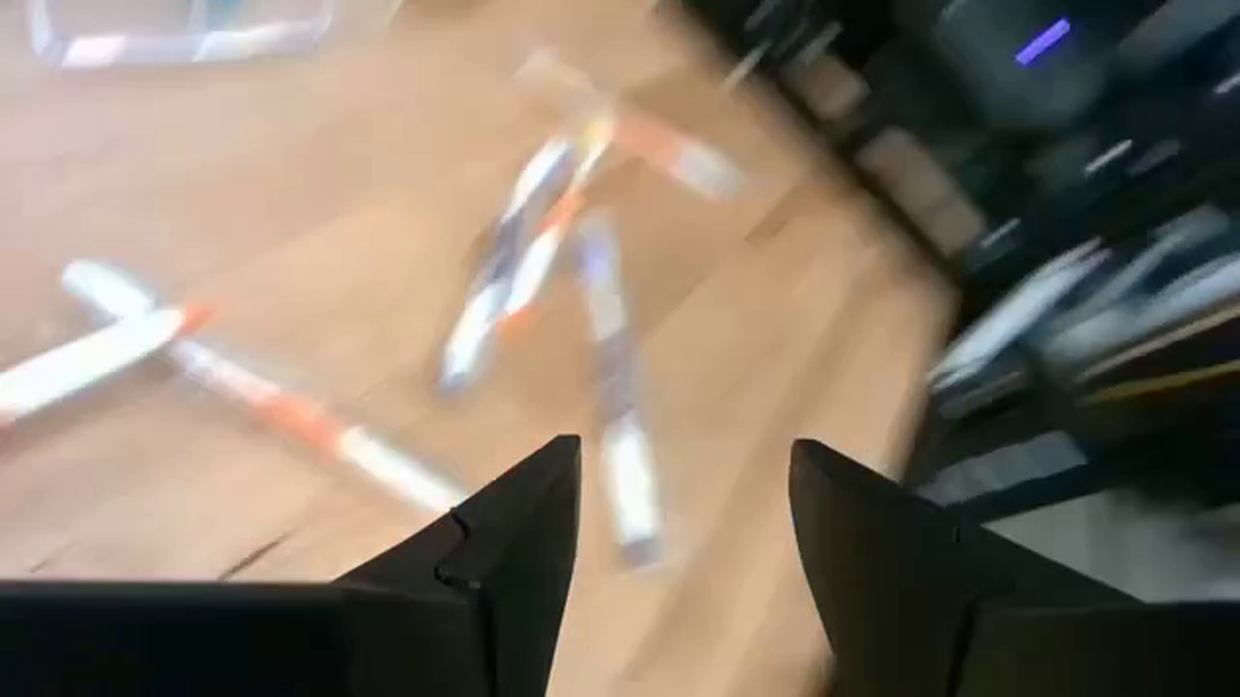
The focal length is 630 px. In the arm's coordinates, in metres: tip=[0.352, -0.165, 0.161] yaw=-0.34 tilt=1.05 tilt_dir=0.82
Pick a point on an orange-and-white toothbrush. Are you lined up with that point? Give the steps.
Orange-and-white toothbrush: pixel (97, 281)
Going straight down, the gripper lands at: (387, 617)
Offset right in the image: about -0.126 m
Offset up in the image: about 0.103 m
Image right, in the arm's axes = (cos(yaw), sin(yaw)) = (cos(-0.34), sin(-0.34)) = (0.943, -0.333)
Image up, in the arm's axes = (-sin(yaw), cos(yaw)) = (0.333, 0.943)
Move = offset right * image right + offset up * image up = -0.126 * (0.943, -0.333) + 0.103 * (0.333, 0.943) = (-0.085, 0.139) m
Goal = tip + move = (0.352, -0.165) + (-0.085, 0.139) = (0.267, -0.026) m
Length of the move = sqrt((-0.085)^2 + 0.139^2) = 0.163 m
Lined up (within 0.02 m)? 0.163 >= 0.02, so no
